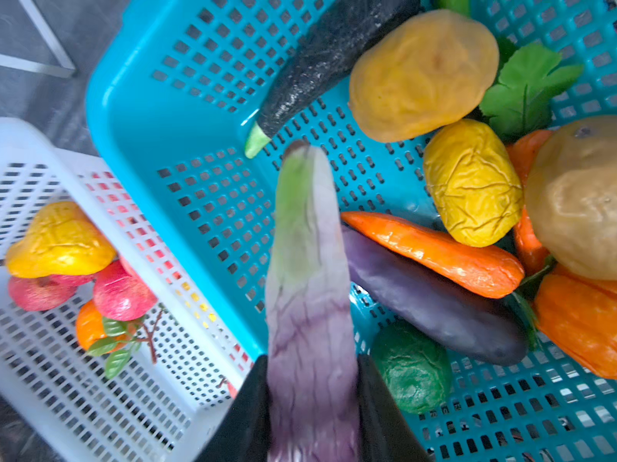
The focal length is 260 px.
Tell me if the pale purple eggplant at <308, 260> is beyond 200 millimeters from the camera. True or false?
false
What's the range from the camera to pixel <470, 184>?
158 millimeters
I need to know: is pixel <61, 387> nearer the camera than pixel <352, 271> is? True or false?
false
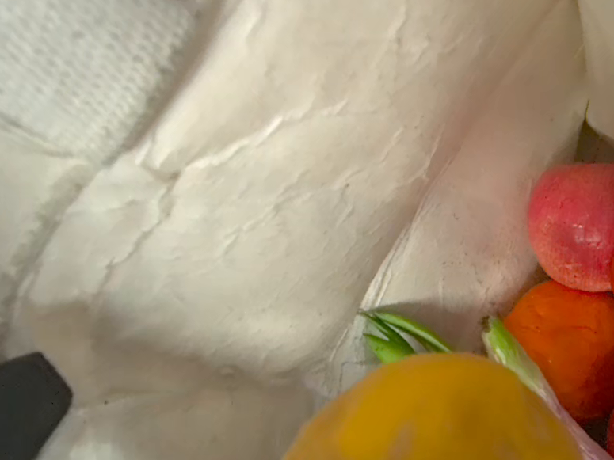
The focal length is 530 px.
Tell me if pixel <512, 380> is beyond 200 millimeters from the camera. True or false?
false
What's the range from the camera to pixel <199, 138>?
110 millimeters
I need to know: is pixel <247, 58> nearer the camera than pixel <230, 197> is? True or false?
true
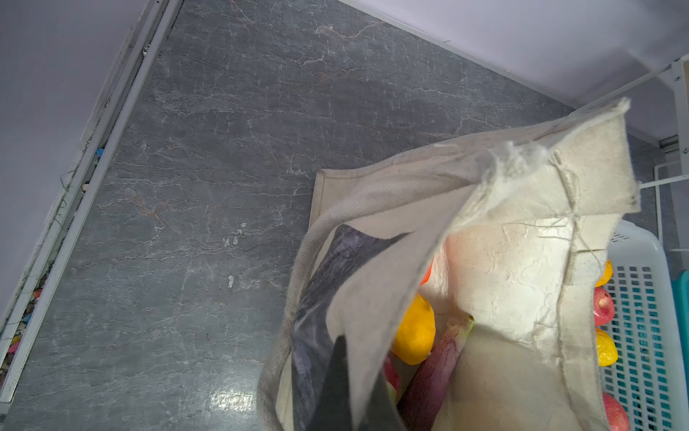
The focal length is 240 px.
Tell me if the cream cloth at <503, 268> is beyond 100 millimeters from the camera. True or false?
true
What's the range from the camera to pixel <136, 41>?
368 millimeters
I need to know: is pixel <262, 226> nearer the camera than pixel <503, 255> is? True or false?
false
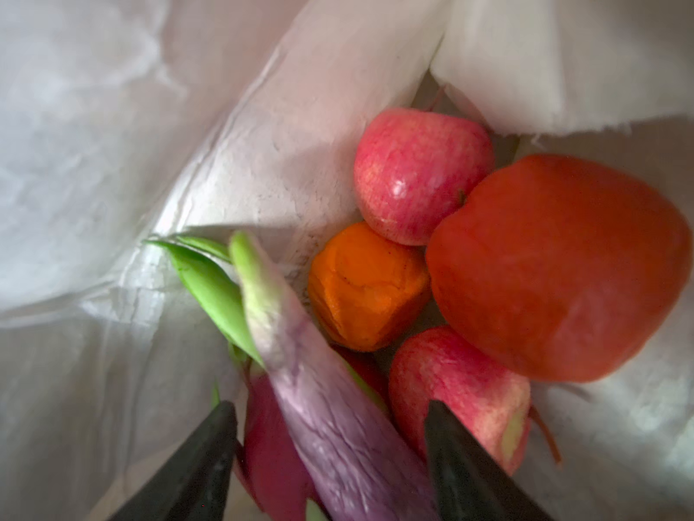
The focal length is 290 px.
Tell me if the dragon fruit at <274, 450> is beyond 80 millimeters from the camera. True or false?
true
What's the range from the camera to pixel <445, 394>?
115 millimeters
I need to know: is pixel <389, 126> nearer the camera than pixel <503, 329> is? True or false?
false
